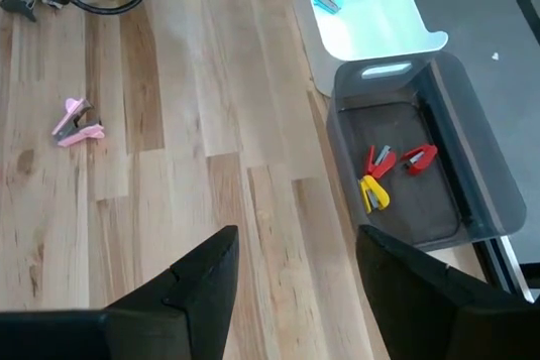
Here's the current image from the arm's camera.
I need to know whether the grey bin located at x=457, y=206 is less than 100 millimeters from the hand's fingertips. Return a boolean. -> false
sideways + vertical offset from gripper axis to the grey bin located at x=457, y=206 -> 0.199 meters to the right, then 0.099 meters down
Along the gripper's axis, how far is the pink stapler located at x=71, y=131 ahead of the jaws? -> 0.261 meters
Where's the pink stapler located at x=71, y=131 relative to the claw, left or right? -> left
